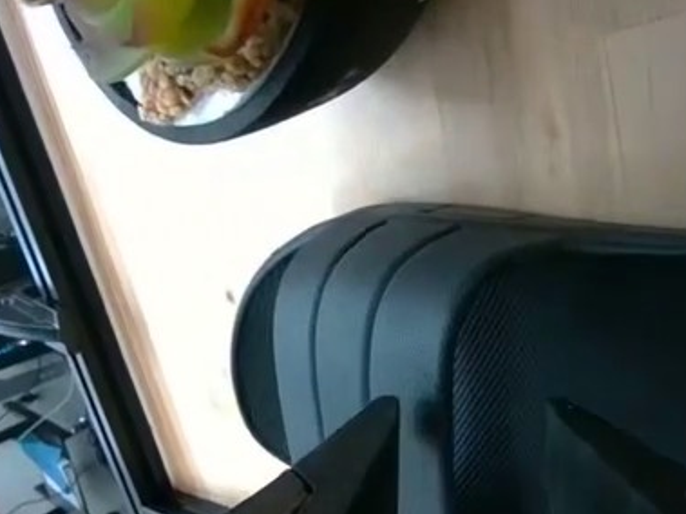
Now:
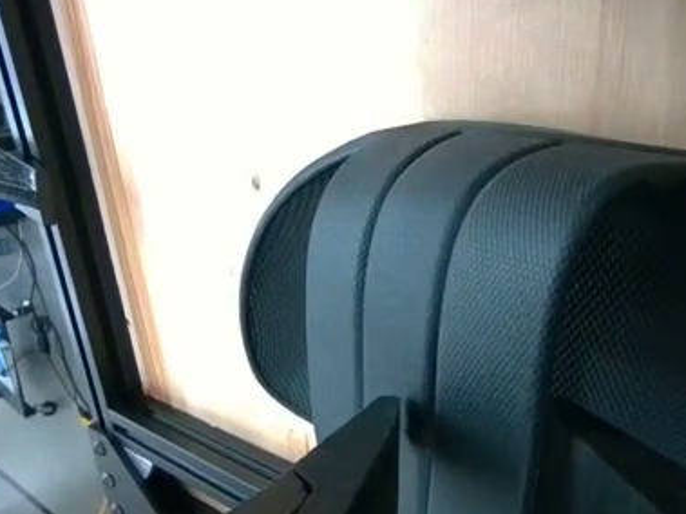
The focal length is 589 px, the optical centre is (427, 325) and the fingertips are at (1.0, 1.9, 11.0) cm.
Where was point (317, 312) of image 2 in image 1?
[285, 381]
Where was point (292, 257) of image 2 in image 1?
[263, 341]
